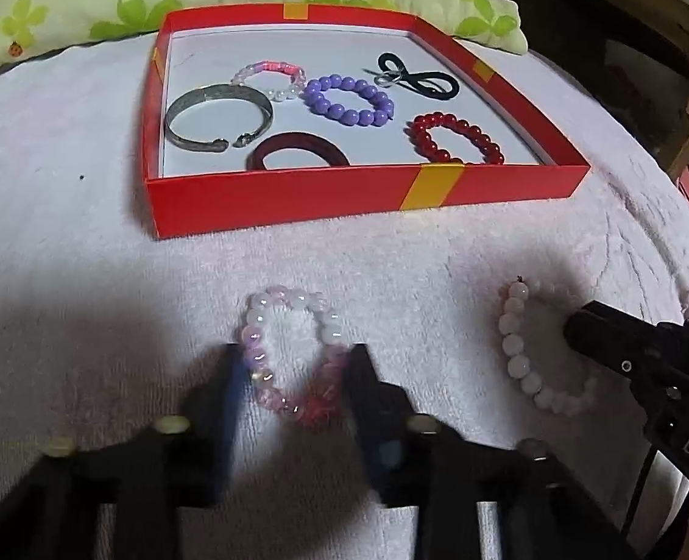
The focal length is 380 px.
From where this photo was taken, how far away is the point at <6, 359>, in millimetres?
I'd estimate 98 mm.

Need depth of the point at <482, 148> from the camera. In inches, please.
Its depth is about 9.0 in.

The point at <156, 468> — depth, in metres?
It's 0.062 m away.

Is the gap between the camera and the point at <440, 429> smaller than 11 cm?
Yes

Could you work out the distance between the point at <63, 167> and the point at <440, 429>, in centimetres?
That's roughly 21.8 cm.

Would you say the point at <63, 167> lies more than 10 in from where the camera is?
No

